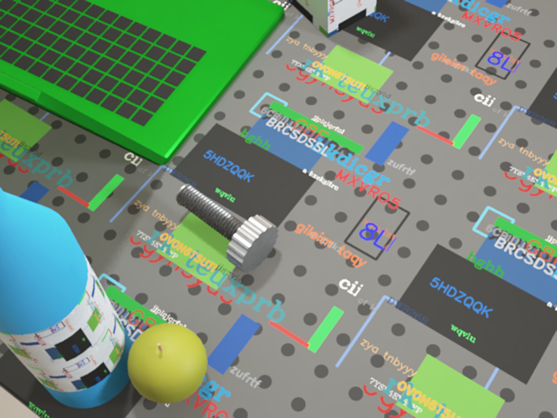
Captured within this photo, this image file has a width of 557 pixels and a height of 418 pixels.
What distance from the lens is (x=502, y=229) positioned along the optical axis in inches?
26.83

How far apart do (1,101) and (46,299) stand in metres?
0.393

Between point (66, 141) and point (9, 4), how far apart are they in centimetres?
20.2

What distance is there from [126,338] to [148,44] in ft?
1.105

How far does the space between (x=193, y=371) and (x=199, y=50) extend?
0.360 metres

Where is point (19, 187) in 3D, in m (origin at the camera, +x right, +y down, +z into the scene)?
(-0.246, -0.020, 0.731)

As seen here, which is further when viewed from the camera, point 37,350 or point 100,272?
point 100,272

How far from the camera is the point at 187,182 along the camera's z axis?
725 millimetres

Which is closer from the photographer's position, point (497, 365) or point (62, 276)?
point (62, 276)

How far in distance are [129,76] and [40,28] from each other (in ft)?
0.412

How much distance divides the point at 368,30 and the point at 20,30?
373 millimetres

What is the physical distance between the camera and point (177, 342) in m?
0.581

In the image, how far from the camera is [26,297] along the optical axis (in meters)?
0.454

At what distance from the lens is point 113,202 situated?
2.352 feet

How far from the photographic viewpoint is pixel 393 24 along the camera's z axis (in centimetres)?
82.0

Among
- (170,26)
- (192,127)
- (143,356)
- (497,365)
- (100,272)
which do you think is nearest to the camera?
(143,356)

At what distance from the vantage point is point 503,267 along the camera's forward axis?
2.170ft

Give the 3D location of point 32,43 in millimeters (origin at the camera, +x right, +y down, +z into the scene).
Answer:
(-261, -175, 814)

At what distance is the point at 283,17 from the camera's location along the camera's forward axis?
829mm

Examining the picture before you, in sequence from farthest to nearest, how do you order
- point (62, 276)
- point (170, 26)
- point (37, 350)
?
point (170, 26) > point (37, 350) > point (62, 276)

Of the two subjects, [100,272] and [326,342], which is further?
[100,272]

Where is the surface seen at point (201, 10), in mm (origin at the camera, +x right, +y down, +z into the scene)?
(-83, -214, 829)

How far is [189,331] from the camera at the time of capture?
0.596m
